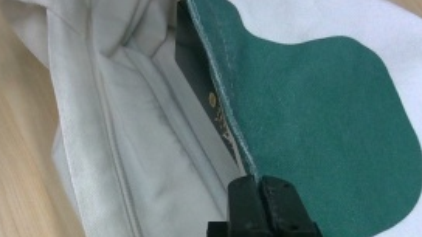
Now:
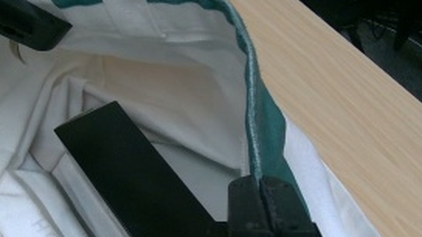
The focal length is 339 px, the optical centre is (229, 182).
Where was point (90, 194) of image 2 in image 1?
[190, 90]
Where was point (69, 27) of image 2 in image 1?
moved
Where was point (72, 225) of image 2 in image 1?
[176, 113]
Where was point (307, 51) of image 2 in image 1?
out of view
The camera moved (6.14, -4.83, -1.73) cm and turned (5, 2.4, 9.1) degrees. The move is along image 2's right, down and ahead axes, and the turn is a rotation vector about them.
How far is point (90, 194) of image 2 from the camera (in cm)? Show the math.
Match in image 1: (190, 90)
Lens distortion: small
With the camera's turn undone = (190, 90) rotated by (-5, -2.4, -9.1) degrees = (165, 129)
Parallax in x = 165 − 90 = 75 px
Pixels from centre = 165 − 229 = -64 px
Depth = (focal length × move right − pixels from centre × move ahead) ÷ parallax = (339 × 6.14 − (-64) × (-1.73)) ÷ 75 = (2081.46 − 110.72) ÷ 75 = 1970.74 ÷ 75 = 26.3 cm
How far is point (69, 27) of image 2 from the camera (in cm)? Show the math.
Match in image 1: it moved, so can't triangulate
Depth by eye ≈ 18.8 cm
